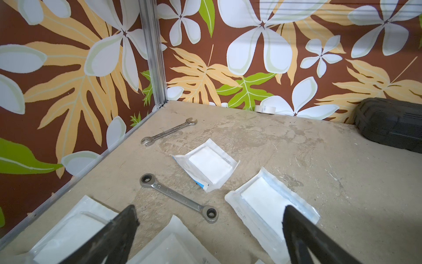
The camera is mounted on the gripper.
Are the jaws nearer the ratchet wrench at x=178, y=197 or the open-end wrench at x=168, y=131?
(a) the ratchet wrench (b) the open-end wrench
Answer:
a
